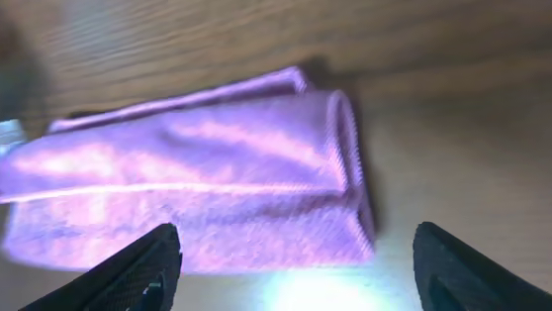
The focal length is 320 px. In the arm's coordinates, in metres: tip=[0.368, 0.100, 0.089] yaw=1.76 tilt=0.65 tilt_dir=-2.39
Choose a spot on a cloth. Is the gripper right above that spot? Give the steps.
Cloth: pixel (226, 160)
Spot straight below the gripper: (349, 214)
Offset right in the image ≈ -0.076 m
Offset up in the image ≈ 0.028 m
Image right, in the arm's axes = (cos(yaw), sin(yaw)) = (cos(1.76), sin(1.76)) = (-0.188, 0.982)
Image up, in the arm's axes = (-sin(yaw), cos(yaw)) = (-0.982, -0.188)
Move = offset right × image right + offset up × image up = -0.076 × (-0.188, 0.982) + 0.028 × (-0.982, -0.188) = (-0.013, -0.080) m
Target = tip + move = (0.368, 0.100) + (-0.013, -0.080) = (0.355, 0.020) m
Length of the move = √((-0.013)² + (-0.080)²) = 0.081 m
Lined up (within 0.02 m)? 0.081 ≥ 0.02, so no
